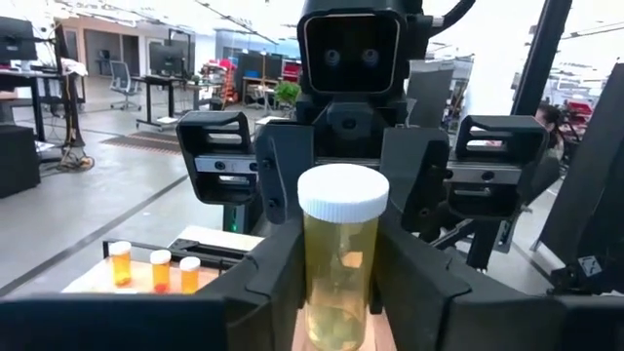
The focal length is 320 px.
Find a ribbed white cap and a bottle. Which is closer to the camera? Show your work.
Ribbed white cap: pixel (343, 189), depth ≈ 9.1 cm
Bottle: pixel (120, 248), depth ≈ 46.4 cm
Compare the depths: 9.1 < 46.4
Closer: ribbed white cap
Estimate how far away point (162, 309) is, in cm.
3.4
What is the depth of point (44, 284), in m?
1.807
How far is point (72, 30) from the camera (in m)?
4.790
